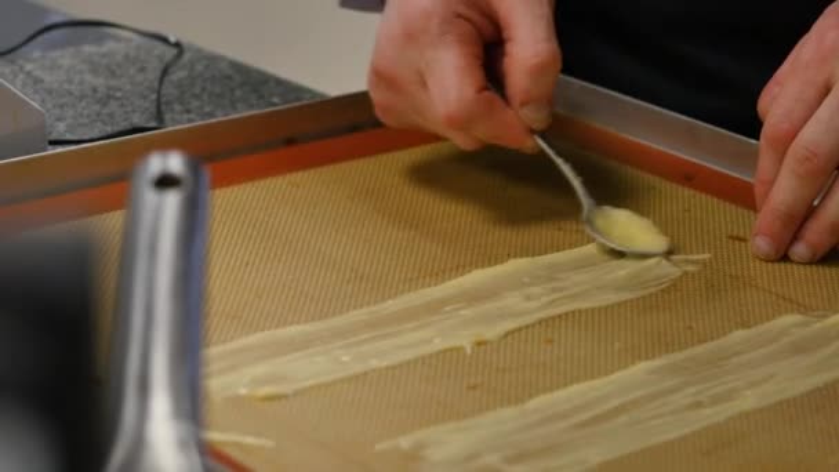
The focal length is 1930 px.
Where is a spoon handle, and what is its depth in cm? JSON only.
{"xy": [569, 174], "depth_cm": 96.7}
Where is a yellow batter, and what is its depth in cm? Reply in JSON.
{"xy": [433, 319], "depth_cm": 84.5}
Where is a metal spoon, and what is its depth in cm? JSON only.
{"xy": [594, 206], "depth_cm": 95.6}
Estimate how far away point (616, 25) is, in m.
1.135
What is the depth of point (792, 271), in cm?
91.6
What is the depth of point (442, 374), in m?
0.808
